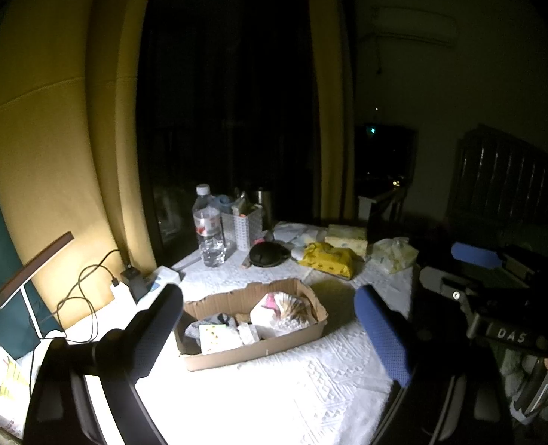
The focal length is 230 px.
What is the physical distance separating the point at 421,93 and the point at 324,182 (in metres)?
1.601

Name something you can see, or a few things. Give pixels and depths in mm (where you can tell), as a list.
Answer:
- open cardboard box [253, 352]: 335 mm
- black round pouch [266, 254]: 598 mm
- white basket [244, 223]: 643 mm
- pale tissue pack [347, 239]: 608 mm
- lit desk lamp [33, 272]
- yellow wipes pack [328, 260]: 557 mm

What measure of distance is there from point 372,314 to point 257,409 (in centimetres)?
30.7

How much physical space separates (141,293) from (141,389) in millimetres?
227

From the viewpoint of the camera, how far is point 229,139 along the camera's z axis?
0.719 m

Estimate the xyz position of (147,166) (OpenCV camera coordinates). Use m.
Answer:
(-0.320, -0.143, 0.512)

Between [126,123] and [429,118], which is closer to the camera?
[126,123]

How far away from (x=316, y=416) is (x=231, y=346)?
0.179m

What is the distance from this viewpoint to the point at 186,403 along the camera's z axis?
258 millimetres

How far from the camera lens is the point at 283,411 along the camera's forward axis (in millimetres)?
263

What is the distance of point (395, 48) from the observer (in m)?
1.452

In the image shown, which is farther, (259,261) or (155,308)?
(259,261)

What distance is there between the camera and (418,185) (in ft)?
5.966

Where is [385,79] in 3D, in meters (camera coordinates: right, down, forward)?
(1.026, -1.311, 1.625)

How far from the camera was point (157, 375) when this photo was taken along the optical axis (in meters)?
0.296

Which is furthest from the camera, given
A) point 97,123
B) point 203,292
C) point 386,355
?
point 203,292

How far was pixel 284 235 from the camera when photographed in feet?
2.331

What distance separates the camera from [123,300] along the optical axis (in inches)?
15.13
